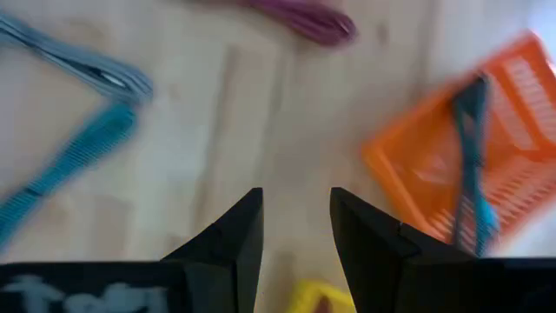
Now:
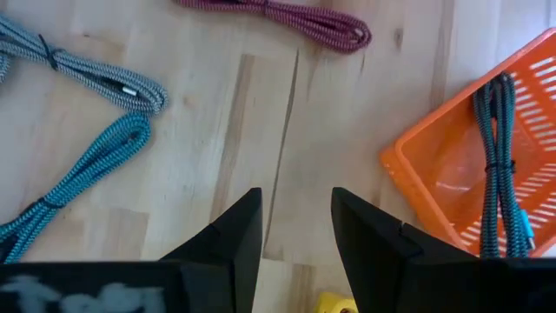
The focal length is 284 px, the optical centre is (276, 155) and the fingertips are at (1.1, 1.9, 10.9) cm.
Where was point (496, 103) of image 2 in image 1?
[473, 103]
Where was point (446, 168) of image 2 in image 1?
[423, 163]
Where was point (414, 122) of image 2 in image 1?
[394, 118]
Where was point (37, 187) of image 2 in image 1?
[20, 176]
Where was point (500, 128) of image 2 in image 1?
[476, 128]
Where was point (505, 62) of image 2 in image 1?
[484, 63]
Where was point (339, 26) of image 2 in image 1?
[325, 21]
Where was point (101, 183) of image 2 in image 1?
[86, 171]
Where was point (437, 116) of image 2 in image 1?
[416, 115]
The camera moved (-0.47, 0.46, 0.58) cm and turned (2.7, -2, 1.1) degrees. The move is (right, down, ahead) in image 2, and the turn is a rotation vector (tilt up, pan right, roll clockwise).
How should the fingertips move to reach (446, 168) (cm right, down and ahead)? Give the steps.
Match in image 1: (423, 163)
Lens distortion: small
With the camera's turn undone = (423, 163) rotated by (-2.7, 2, -1.1) degrees = (436, 174)
Disparity in x = 436 - 446 = -10 px
Pixels from centre = 436 - 276 = 160 px
Depth = (focal length * move right - pixels from centre * move ahead) / disparity = (284 * (-0.47) - 160 * 0.58) / (-10) = (-133.48 - 92.8) / (-10) = -226.28 / (-10) = 22.6 cm
Right of the camera: about 13.7 cm
Down from the camera: about 1.0 cm
Offset = (right, down, depth) - fingertips = (13.7, 1.0, 22.6) - (1.1, 1.9, 10.9) = (12.6, -0.9, 11.7) cm
If I closed now, would that point be between the fingertips? no
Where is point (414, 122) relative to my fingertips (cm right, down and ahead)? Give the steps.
Match in image 1: (394, 118)
Lens distortion: small
With the camera's turn undone = (394, 118) rotated by (-2.7, 2, -1.1) degrees = (405, 129)
Disparity in x = 405 - 414 = -9 px, too small to triangulate
Depth by eye: about 23.7 cm
Right of the camera = (x - centre x) * depth / focal length = (414 - 276) * 23.7 / 284 = 11.5 cm
Down from the camera = (y - centre y) * depth / focal length = (122 - 155) * 23.7 / 284 = -2.8 cm
Offset = (right, down, depth) - fingertips = (11.5, -2.8, 23.7) - (1.1, 1.9, 10.9) = (10.4, -4.7, 12.8) cm
If I closed now, would that point be between the fingertips? no
